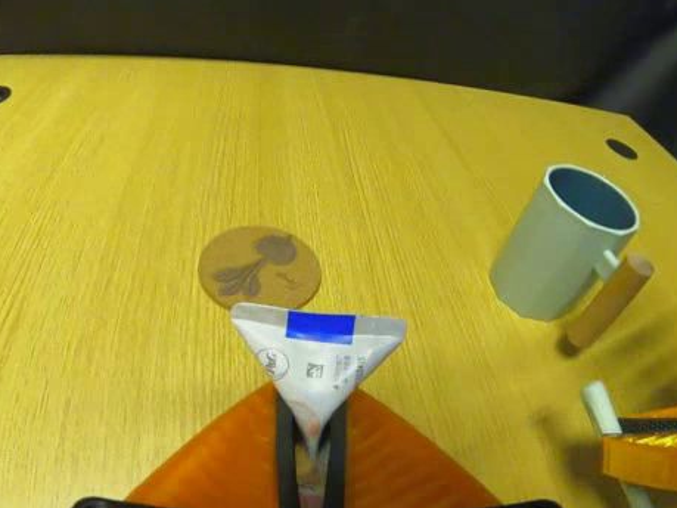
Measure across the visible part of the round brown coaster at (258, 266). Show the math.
Real size: about 8.0 cm
Edge pixels: (199, 268), (320, 266)
Size in pixels = sqrt((320 - 199)^2 + (268 - 266)^2) = 121 px
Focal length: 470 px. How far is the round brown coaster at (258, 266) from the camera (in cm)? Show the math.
Distance = focal length * real size / size in pixels = 470 * 8.0 / 121 = 31.1 cm
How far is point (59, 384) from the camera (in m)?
0.203
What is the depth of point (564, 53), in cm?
62.8
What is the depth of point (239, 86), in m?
0.540
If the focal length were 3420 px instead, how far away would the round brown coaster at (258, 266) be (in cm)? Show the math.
Distance = focal length * real size / size in pixels = 3420 * 8.0 / 121 = 226.1 cm
